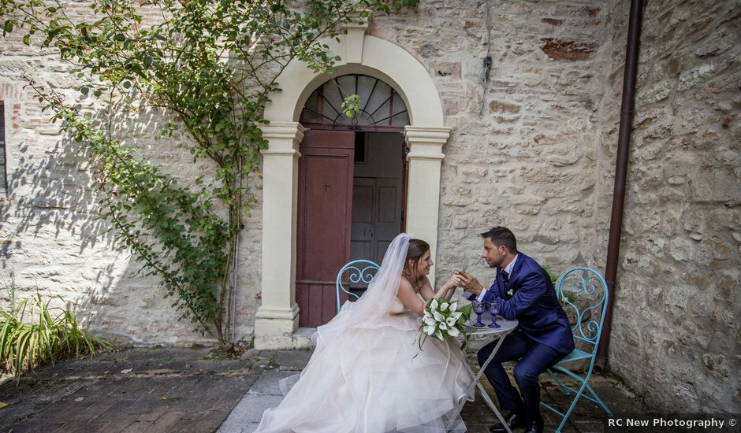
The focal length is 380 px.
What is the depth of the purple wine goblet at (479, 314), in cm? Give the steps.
Opposite edges: (478, 301), (479, 327)
Actual size: about 17.3 cm
Apparent size = sqrt((479 - 478)^2 + (327 - 301)^2) = 26 px
Distance from the camera = focal length * actual size / apparent size = 380 * 17.3 / 26 = 252.8 cm
